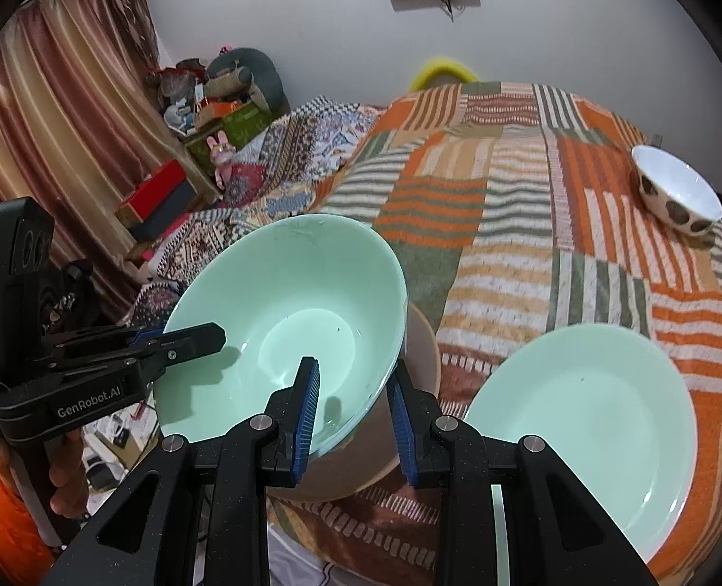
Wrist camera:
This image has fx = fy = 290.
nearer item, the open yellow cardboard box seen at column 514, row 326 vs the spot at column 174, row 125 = not visible
camera range to the spot at column 342, row 542 (cm) = 13.6
distance from camera to the spot at column 133, row 123 (cm) = 103.1
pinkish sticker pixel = pinkish sticker not found
